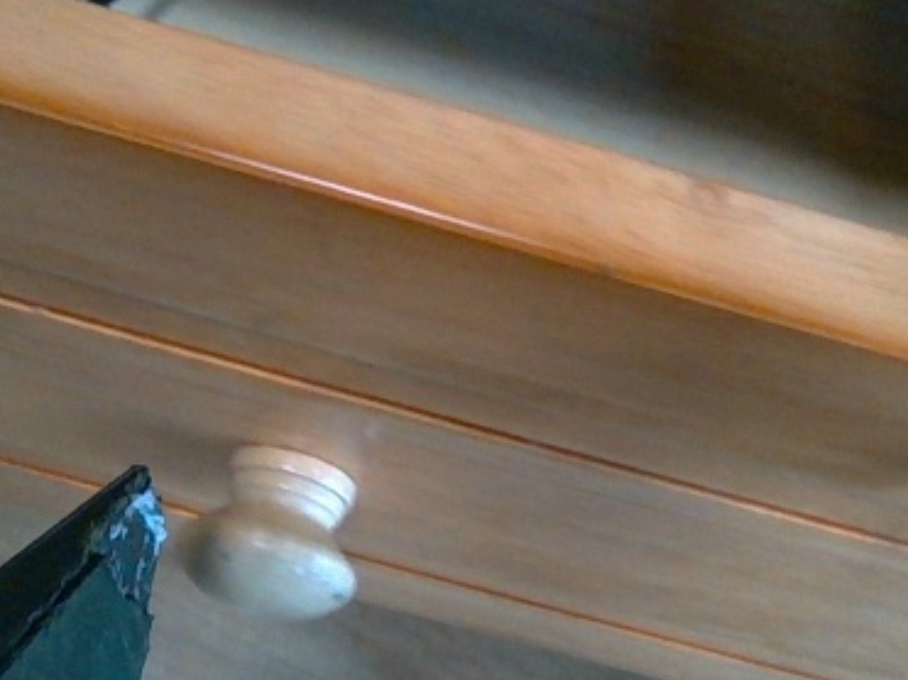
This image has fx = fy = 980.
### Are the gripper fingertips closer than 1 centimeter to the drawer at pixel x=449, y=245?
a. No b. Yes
a.

